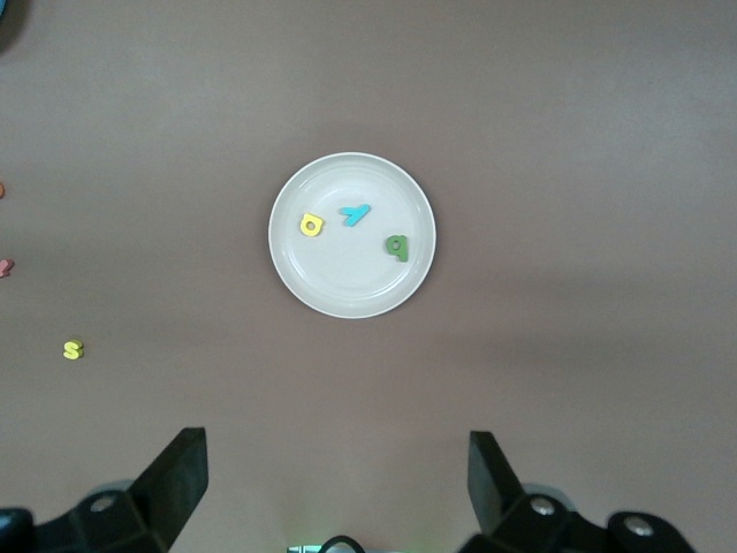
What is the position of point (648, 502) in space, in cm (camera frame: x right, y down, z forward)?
(39.5, 32.0, 62.8)

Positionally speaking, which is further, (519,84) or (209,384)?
(209,384)

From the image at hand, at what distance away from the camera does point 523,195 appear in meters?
0.535

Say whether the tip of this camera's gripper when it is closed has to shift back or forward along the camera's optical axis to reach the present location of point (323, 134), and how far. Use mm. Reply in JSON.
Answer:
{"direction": "forward", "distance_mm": 361}

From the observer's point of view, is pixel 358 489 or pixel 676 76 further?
pixel 358 489

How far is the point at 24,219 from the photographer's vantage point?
0.560m

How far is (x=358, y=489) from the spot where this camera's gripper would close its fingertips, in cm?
53.7

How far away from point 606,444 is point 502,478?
1.964 ft

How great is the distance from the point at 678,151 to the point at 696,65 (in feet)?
0.306

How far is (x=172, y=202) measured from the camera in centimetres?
54.9

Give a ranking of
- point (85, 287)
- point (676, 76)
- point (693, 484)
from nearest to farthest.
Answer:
point (676, 76) → point (85, 287) → point (693, 484)

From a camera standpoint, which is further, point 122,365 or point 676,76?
point 122,365

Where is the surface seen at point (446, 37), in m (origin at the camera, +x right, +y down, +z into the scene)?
(0.084, -0.270, 0.496)

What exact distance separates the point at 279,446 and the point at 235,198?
34.8 centimetres

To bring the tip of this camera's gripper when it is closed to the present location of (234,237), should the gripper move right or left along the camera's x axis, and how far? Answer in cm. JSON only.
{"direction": "left", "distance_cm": 16.1}

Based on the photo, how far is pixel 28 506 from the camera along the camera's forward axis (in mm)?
664

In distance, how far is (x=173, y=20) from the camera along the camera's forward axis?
0.499 meters

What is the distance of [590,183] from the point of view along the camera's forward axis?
1.737ft

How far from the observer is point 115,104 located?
1.715 ft

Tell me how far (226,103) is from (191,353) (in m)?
0.324

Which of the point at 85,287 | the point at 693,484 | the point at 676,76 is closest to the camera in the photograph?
the point at 676,76

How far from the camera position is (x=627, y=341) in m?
0.574

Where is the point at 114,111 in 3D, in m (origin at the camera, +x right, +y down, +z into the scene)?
(-0.305, -0.199, 0.524)

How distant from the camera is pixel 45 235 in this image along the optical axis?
0.564m

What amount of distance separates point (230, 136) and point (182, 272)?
0.601 feet

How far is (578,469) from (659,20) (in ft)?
1.869

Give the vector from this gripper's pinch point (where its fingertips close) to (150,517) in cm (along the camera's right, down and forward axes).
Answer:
(-4.6, 0.1, -5.1)
